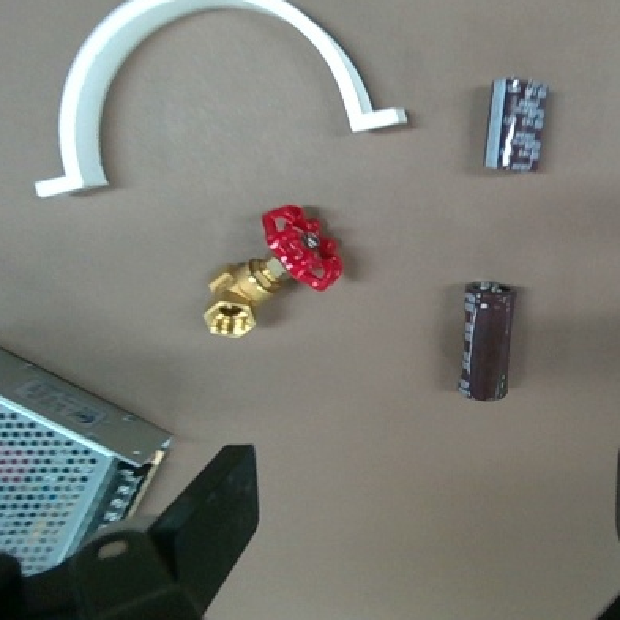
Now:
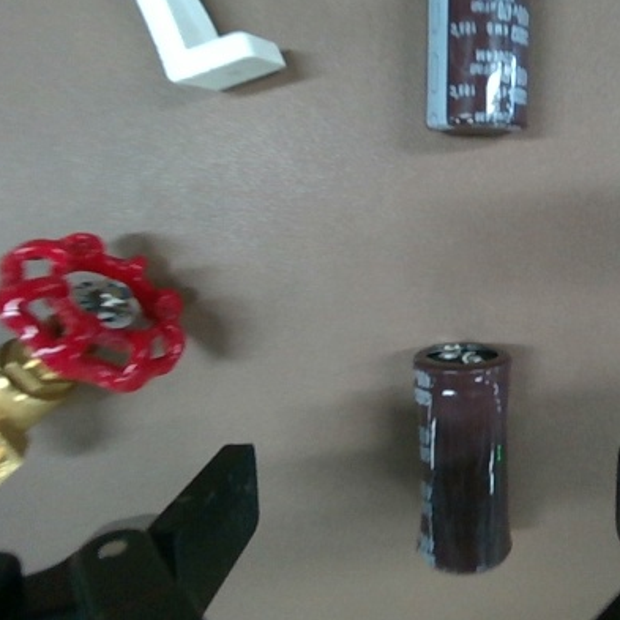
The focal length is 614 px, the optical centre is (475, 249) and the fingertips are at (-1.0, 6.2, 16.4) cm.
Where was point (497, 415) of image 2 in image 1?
[507, 322]
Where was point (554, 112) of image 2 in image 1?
[553, 158]
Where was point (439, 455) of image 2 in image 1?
[475, 339]
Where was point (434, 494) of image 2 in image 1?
[471, 359]
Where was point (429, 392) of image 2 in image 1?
[474, 304]
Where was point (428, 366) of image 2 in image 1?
[473, 291]
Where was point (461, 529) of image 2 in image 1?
[484, 378]
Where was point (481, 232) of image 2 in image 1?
[506, 222]
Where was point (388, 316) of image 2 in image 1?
[450, 263]
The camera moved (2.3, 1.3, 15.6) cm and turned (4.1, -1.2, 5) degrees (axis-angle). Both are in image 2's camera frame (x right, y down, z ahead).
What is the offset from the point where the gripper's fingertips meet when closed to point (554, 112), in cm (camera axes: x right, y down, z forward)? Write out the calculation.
Match in image 1: (553, 158)
Lens distortion: small
Without the rotation = (553, 158) rotated by (-4.1, 1.2, -5) degrees = (559, 195)
Parallax in y = 195 - 112 = 83 px
Pixels from centre = 195 - 249 = -54 px
Depth = (focal length * move down - pixels from centre * move ahead) / parallax = (614 * 1.3 - (-54) * 15.6) / 83 = (798.2 - (-842.4)) / 83 = 1640.6 / 83 = 19.8 cm
Right of the camera = (x - centre x) * depth / focal length = (554 - 475) * 19.8 / 614 = 2.5 cm
Down from the camera = (y - centre y) * depth / focal length = (112 - 249) * 19.8 / 614 = -4.4 cm
From the fingertips = (right, down, depth) - fingertips = (2.5, -4.4, 19.8) - (-1.0, 6.2, 16.4) = (3.5, -10.6, 3.4) cm
Between the fingers? no
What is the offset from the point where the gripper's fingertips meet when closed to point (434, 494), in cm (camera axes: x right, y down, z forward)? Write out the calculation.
Match in image 1: (471, 359)
Lens distortion: small
Without the rotation = (471, 359) rotated by (-4.1, 1.2, -5) degrees = (496, 404)
Parallax in y = 404 - 494 = -90 px
Pixels from centre = 404 - 249 = 155 px
Depth = (focal length * move down - pixels from centre * move ahead) / parallax = (614 * 1.3 - 155 * 15.6) / (-90) = (798.2 - 2418) / (-90) = -1619.8 / (-90) = 18.0 cm
Right of the camera = (x - centre x) * depth / focal length = (434 - 475) * 18.0 / 614 = -1.2 cm
Down from the camera = (y - centre y) * depth / focal length = (494 - 249) * 18.0 / 614 = 7.2 cm
From the fingertips = (right, down, depth) - fingertips = (-1.2, 7.2, 18.0) - (-1.0, 6.2, 16.4) = (-0.2, 1.0, 1.6) cm
Between the fingers? maybe
